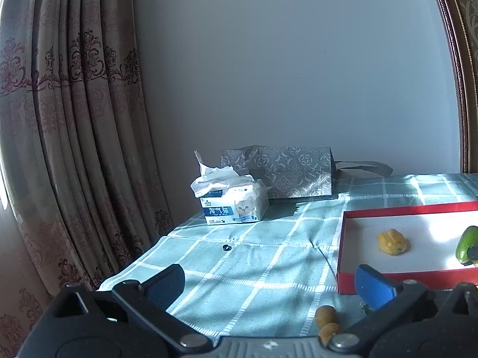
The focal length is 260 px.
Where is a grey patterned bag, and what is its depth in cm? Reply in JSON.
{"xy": [291, 171], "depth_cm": 62.3}
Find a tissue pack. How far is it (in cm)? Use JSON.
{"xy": [244, 203], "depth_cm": 54.2}
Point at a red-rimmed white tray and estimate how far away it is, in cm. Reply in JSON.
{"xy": [433, 229], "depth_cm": 37.2}
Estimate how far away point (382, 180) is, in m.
0.660
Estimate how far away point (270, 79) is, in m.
0.850
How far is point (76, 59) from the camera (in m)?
0.634
